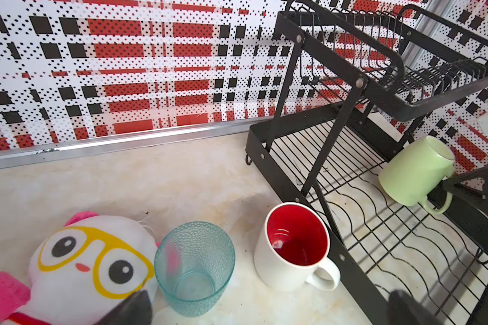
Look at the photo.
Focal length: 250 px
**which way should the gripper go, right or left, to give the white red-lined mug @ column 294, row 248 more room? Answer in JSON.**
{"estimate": "left"}

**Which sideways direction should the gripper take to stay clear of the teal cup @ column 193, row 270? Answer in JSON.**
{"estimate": "right"}

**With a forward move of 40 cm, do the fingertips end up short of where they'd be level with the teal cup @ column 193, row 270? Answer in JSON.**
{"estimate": false}

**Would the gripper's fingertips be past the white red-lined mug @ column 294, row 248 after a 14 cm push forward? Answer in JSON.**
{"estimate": false}

